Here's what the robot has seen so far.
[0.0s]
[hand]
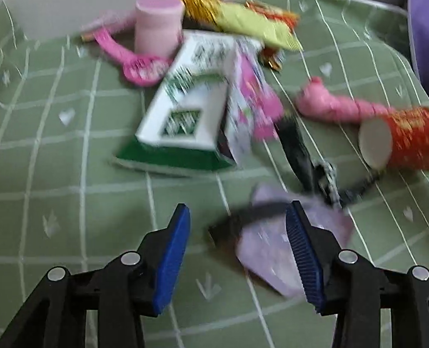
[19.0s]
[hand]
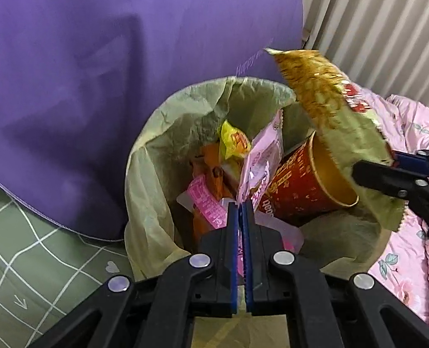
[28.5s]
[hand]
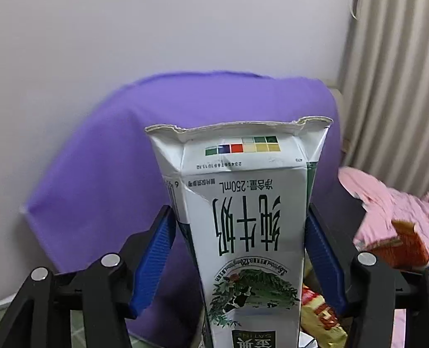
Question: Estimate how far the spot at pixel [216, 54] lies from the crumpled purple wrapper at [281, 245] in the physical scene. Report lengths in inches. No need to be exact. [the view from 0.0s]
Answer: 6

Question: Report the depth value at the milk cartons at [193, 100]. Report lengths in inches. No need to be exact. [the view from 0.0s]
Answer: 7

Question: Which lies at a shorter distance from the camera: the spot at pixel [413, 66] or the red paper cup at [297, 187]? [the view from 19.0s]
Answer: red paper cup at [297, 187]

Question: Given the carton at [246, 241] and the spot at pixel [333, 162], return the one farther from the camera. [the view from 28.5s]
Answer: spot at pixel [333, 162]

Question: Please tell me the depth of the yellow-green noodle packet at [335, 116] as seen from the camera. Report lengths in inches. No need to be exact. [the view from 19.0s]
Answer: 6

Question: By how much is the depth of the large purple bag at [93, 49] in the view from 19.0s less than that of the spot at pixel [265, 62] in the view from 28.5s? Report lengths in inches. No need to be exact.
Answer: 16

